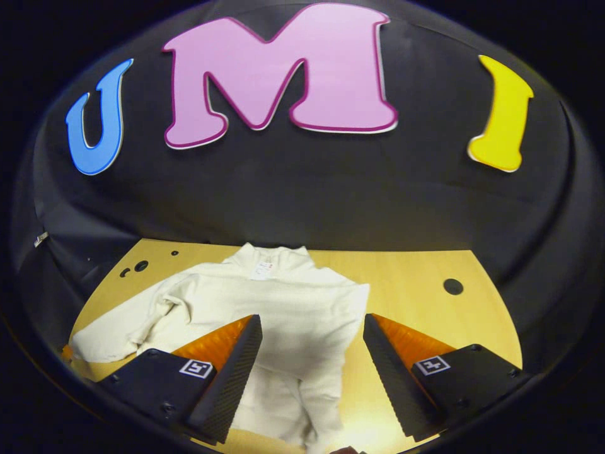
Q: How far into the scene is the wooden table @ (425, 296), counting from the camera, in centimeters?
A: 36 cm
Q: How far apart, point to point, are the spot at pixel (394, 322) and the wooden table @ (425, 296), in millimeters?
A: 333 mm
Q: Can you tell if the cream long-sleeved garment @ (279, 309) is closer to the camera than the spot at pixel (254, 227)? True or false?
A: True
